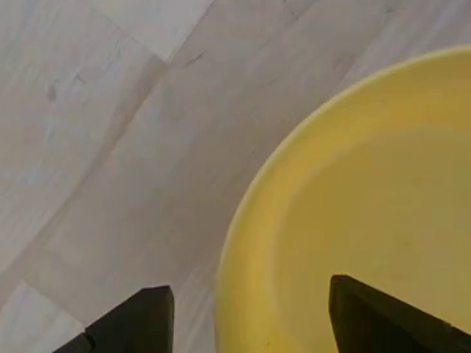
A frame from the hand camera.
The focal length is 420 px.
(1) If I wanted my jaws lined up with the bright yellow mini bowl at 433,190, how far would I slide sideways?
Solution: About 6.4 cm right.
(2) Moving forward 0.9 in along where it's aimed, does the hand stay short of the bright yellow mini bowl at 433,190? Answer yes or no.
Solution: yes
